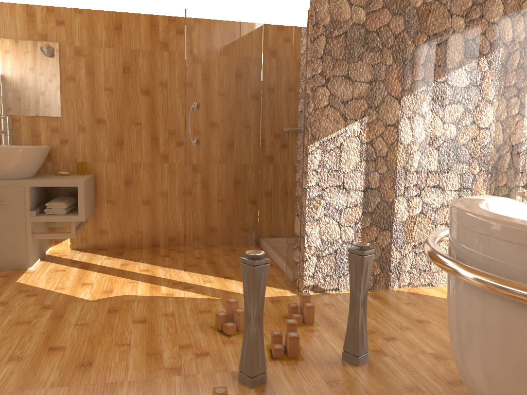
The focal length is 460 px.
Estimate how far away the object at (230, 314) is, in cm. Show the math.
Opposite edges: (229, 299), (229, 337)
Real size ≈ 17.4 cm
Size in pixels = 337 - 299 = 38 px
Distance = focal length * real size / size in pixels = 460 * 17.4 / 38 = 210.6 cm
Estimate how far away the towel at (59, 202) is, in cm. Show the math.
Opposite edges: (46, 202), (75, 202)
Real size ≈ 19.6 cm
Size in pixels = 75 - 46 = 29 px
Distance = focal length * real size / size in pixels = 460 * 19.6 / 29 = 310.9 cm
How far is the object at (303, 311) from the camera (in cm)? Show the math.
Opposite edges: (284, 315), (314, 315)
Real size ≈ 14.8 cm
Size in pixels = 314 - 284 = 30 px
Distance = focal length * real size / size in pixels = 460 * 14.8 / 30 = 226.9 cm
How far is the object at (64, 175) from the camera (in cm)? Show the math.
Opposite edges: (54, 174), (72, 174)
Real size ≈ 12.9 cm
Size in pixels = 72 - 54 = 18 px
Distance = focal length * real size / size in pixels = 460 * 12.9 / 18 = 329.7 cm
